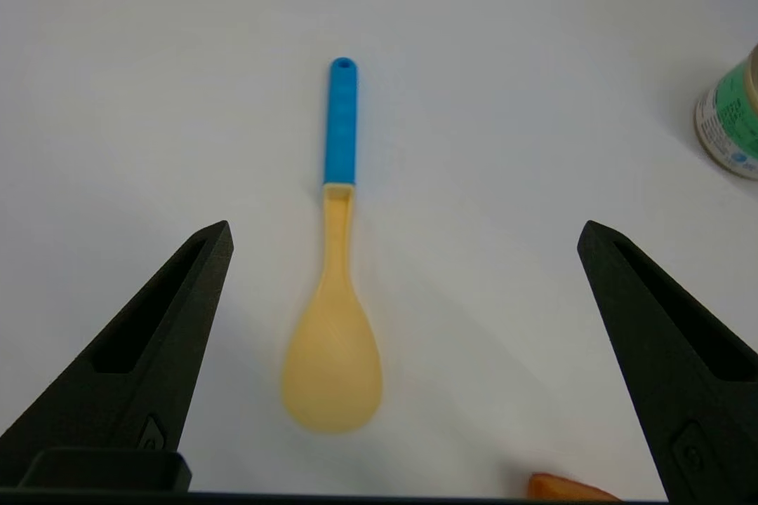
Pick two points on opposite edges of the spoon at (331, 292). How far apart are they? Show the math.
Physical span ~ 21.9 cm
Edge pixels: (331, 66), (331, 432)
Apparent span = 432 - 66 = 366 px
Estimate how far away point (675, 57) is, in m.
0.33
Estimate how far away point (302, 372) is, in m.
0.24
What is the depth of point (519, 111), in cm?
30.2
